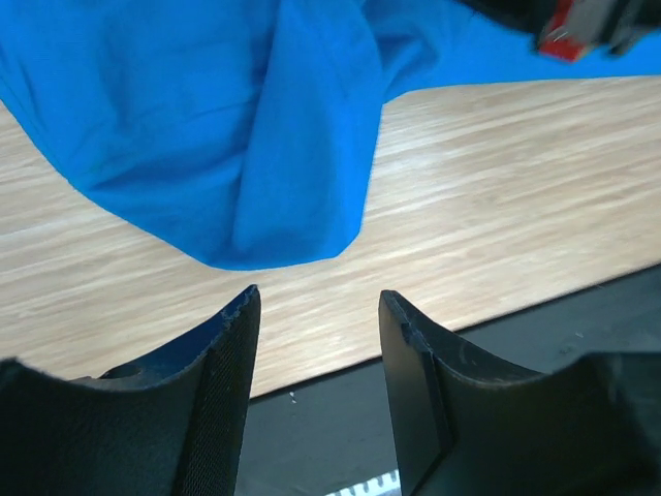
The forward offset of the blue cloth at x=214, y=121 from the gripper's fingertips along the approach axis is eight centimetres.
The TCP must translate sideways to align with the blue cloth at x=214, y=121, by five centimetres to the left.
